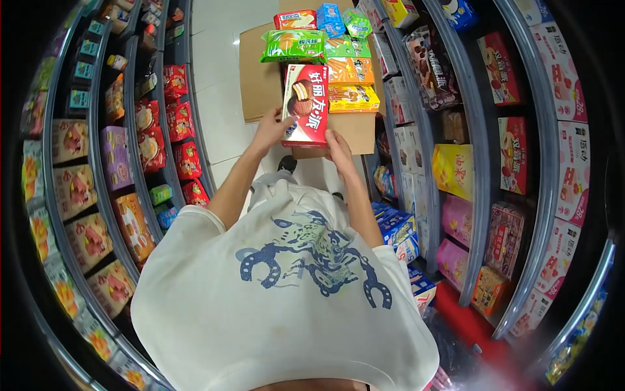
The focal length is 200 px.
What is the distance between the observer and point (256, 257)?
0.23 meters

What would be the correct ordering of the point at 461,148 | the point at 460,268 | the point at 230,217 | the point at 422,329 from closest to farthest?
the point at 422,329, the point at 230,217, the point at 461,148, the point at 460,268

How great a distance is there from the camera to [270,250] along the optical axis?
25.8 cm

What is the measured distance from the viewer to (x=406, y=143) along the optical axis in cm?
87.6

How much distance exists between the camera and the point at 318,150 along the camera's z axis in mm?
603

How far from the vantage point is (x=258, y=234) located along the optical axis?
0.30 meters

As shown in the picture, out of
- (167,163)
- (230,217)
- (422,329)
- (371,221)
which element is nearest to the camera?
(422,329)

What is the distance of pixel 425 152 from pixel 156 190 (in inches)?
49.34

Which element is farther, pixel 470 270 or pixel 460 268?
pixel 460 268

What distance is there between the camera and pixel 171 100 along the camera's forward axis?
39.83 inches

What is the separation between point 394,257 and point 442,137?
0.60m

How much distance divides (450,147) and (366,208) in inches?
17.05

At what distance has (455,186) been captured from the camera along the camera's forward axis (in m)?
0.60

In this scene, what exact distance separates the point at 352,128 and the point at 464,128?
441 mm

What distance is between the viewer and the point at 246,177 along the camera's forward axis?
40.6cm

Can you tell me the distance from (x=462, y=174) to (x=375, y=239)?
1.375 feet

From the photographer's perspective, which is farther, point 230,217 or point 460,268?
point 460,268

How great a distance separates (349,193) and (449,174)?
44.0cm

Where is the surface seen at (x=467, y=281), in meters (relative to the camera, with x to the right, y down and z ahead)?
(0.578, 0.332, 0.555)

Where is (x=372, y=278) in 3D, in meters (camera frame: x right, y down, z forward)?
(0.083, 0.125, 0.275)

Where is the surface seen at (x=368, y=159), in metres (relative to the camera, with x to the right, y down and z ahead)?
(0.339, -0.236, 1.299)

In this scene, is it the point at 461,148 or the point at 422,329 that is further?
the point at 461,148

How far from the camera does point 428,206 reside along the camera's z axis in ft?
2.61
